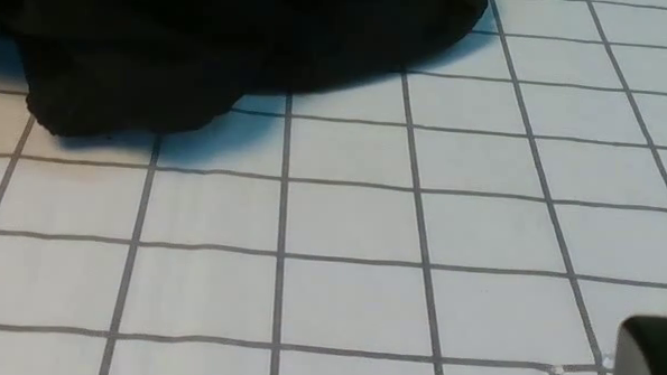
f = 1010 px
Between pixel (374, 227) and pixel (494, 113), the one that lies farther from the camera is pixel (494, 113).
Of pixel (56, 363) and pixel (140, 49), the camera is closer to pixel (56, 363).
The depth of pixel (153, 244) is 13.2 inches.
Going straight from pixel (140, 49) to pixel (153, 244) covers 2.8 inches.
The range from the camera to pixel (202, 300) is 12.5 inches.
